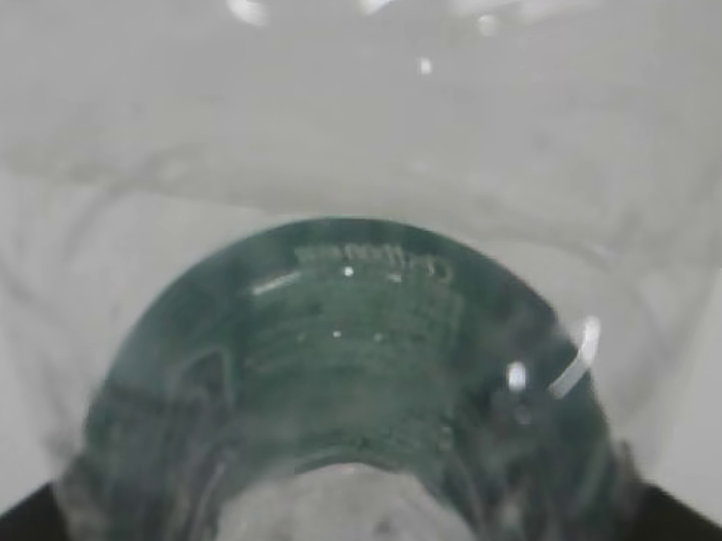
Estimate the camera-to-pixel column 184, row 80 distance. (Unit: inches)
14.5 inches

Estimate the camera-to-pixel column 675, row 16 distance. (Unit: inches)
13.7 inches

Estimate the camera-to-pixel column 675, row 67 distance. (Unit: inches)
14.3 inches

